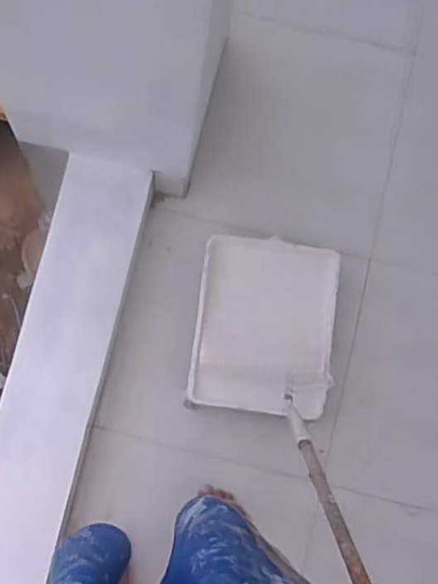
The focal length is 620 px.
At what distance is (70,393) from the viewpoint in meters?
1.174

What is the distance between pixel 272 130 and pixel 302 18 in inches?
12.29

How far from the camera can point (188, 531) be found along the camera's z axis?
732 millimetres

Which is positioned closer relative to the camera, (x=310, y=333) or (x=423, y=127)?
(x=310, y=333)

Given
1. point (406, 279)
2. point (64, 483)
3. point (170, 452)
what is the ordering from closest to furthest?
point (64, 483)
point (170, 452)
point (406, 279)

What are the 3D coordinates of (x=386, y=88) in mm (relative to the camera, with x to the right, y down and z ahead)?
(350, -426, 1424)

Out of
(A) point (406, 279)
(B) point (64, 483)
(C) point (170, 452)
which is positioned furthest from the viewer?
(A) point (406, 279)

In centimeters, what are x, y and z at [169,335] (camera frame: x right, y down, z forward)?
(-10.9, 9.6, 128.9)

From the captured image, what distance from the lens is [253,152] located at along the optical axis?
1463 millimetres

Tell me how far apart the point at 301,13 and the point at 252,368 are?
0.885 metres

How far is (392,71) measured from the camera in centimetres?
142.8

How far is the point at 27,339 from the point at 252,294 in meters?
0.453

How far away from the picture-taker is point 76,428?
1164 mm

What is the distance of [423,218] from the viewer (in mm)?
1436

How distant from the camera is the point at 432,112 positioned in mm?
1530

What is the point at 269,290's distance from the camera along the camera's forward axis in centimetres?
123.5

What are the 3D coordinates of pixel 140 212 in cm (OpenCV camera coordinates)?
(-16.2, -15.4, 126.0)

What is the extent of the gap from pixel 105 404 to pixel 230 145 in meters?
0.650

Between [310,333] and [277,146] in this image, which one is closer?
[310,333]

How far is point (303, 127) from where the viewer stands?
1.451m

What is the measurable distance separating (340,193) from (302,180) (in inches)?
3.50

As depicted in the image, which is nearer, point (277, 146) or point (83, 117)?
point (83, 117)

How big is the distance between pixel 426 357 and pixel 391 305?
0.137 metres
